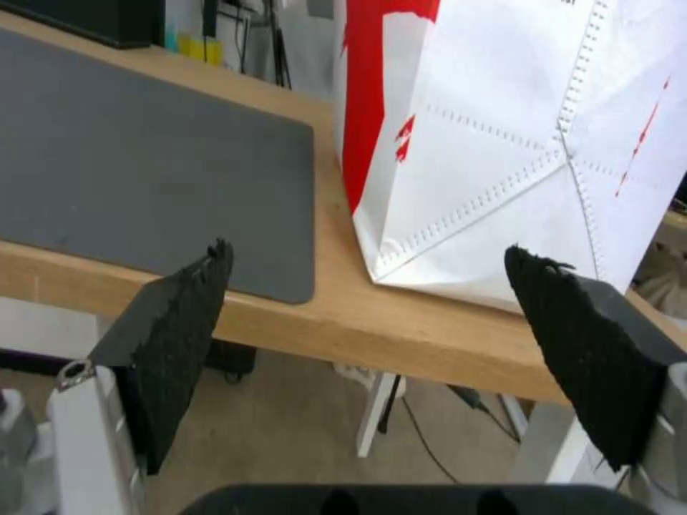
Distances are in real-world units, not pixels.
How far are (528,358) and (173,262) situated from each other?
0.745 ft

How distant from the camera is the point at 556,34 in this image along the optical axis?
0.199 m

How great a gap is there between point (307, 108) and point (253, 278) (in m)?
0.499

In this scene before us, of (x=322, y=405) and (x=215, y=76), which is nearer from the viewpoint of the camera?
(x=215, y=76)

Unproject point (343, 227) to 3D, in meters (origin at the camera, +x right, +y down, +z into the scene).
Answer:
(0.002, -0.020, 0.306)

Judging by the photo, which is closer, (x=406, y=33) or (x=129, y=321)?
(x=129, y=321)

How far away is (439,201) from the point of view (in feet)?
0.741

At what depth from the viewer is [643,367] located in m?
0.075

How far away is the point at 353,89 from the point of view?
25.4cm

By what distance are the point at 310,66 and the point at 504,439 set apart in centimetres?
228.3

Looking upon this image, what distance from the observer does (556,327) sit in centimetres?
10.0

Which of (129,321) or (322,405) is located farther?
(322,405)

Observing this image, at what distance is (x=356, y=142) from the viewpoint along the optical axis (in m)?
0.255

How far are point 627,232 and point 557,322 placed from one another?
0.194 meters

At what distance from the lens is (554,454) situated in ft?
1.235

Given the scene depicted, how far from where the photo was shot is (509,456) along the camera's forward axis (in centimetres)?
128.6

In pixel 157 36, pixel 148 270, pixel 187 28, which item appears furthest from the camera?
pixel 187 28

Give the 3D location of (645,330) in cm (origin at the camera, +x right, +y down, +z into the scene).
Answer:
(7.2, 1.3, 8.1)

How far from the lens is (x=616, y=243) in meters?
0.237

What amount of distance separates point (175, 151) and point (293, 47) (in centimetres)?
255.3

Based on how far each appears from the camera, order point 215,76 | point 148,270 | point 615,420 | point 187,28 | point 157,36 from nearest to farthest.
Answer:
point 615,420 → point 148,270 → point 215,76 → point 157,36 → point 187,28

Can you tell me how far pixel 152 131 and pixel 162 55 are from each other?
385 mm

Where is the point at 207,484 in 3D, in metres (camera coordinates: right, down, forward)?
(-0.352, 0.448, 0.911)
